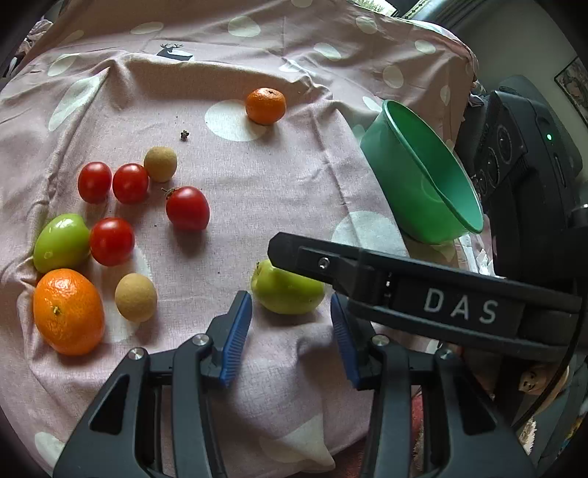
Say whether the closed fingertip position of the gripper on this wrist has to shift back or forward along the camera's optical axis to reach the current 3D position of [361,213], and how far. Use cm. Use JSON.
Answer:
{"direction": "forward", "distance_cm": 6.2}

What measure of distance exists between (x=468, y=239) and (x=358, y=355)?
465 millimetres

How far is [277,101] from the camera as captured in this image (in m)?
0.195

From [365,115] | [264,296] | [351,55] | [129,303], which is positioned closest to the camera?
[129,303]

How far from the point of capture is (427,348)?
0.188m

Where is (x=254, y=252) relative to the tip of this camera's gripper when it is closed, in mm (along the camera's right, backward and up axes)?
(-28, -25, 27)

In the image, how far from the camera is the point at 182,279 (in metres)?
0.126

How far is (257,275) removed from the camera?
0.419ft

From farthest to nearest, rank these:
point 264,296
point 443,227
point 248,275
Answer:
point 443,227 → point 248,275 → point 264,296

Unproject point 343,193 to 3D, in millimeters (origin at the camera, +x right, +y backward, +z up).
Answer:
(44, -198, 42)

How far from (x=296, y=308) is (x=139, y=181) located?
12.9 cm

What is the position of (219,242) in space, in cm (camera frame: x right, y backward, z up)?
(-5.1, -14.7, -0.1)

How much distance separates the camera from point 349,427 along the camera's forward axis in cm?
12.6

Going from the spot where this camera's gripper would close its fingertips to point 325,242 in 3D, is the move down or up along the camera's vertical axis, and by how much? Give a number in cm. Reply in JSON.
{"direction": "up", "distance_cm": 3.4}

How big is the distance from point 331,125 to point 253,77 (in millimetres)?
110

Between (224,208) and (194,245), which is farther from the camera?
(224,208)

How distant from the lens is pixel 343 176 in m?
0.206

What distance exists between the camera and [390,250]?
180mm

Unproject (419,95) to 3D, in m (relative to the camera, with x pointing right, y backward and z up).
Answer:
(0.339, -0.449, 0.396)

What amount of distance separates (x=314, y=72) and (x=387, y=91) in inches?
10.71

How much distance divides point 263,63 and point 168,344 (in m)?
0.388

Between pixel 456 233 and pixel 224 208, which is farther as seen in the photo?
pixel 456 233

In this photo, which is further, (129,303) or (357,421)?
(357,421)

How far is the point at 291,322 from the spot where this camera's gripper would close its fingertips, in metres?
0.020

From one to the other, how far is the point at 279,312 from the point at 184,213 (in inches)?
3.25

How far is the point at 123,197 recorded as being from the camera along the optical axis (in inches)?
4.43

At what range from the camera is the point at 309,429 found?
0.298ft
